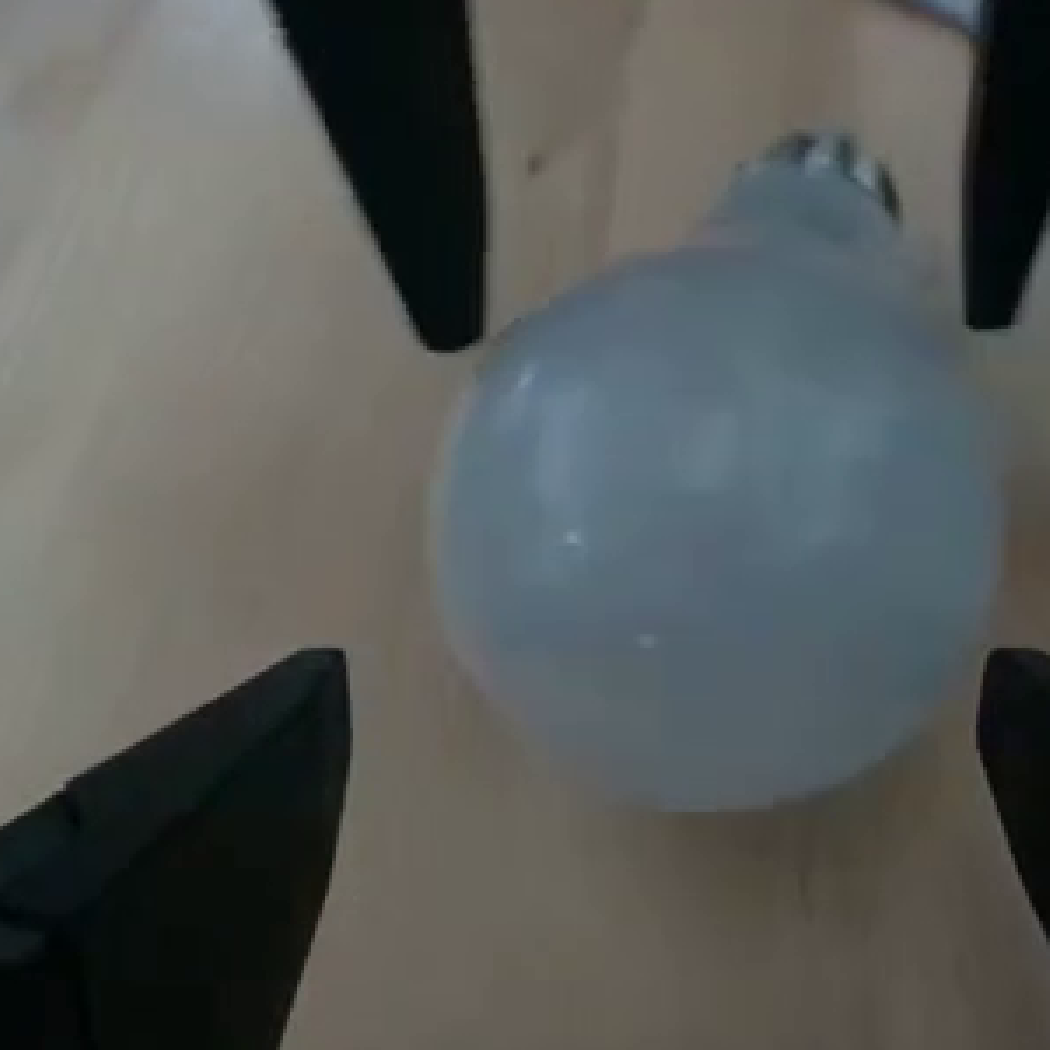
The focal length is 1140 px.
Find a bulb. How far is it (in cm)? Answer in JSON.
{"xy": [715, 488], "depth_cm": 9.5}
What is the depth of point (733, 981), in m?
0.121
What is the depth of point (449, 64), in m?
0.113
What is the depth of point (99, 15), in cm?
28.6
